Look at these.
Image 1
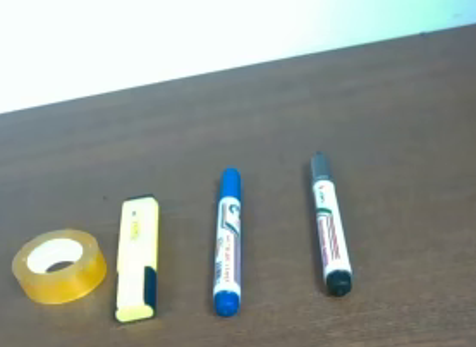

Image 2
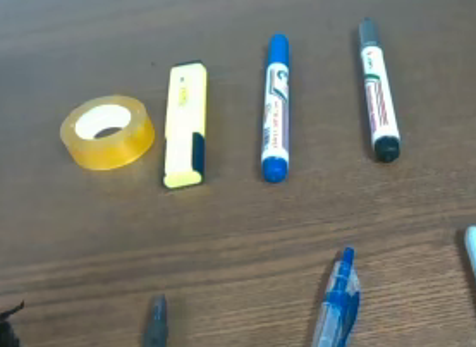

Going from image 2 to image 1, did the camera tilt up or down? Up.
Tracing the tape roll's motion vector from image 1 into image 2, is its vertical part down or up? Up.
